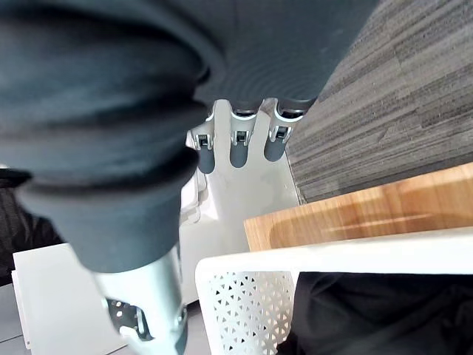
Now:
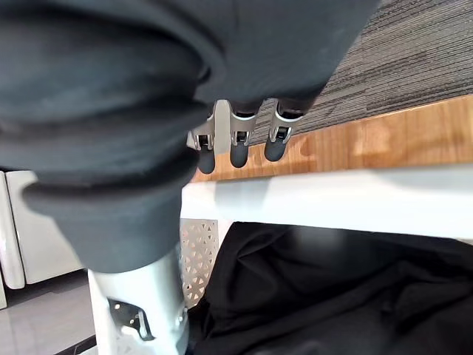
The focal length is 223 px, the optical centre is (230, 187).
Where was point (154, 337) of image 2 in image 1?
moved
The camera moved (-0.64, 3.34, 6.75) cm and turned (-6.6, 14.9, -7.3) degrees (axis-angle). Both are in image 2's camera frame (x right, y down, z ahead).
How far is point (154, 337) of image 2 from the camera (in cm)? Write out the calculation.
In image 1: it moved, so can't triangulate
Estimated depth ≈ 7.6 cm
